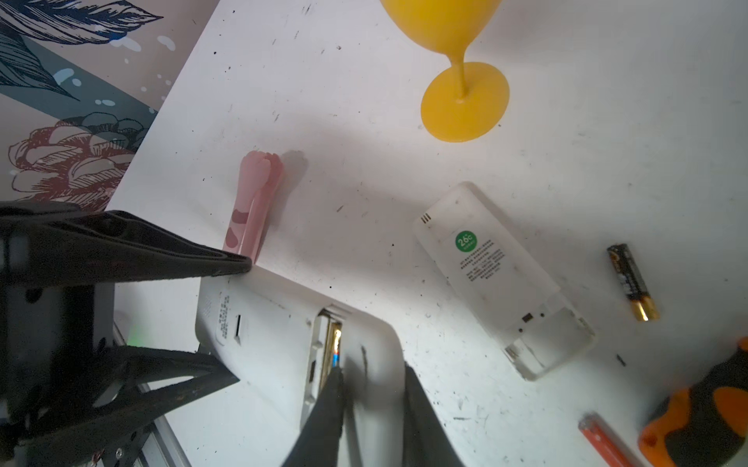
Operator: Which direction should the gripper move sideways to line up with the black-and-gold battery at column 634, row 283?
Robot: right
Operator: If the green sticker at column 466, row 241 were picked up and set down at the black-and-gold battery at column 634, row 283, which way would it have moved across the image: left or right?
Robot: right
